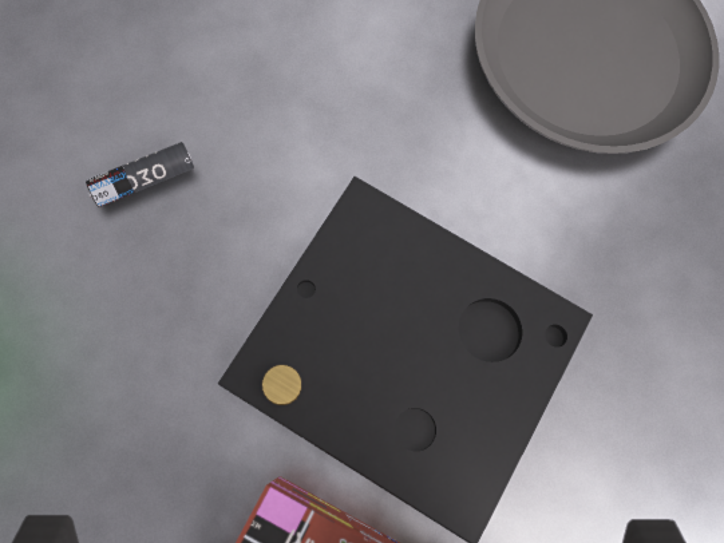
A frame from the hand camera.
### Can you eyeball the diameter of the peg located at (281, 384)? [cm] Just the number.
1.7

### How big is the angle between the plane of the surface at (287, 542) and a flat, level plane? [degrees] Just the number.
0

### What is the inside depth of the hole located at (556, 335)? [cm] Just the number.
0.6

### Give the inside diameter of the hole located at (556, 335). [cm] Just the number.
1.1

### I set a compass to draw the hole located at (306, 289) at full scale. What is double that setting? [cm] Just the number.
0.9

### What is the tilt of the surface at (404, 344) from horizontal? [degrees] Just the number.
0

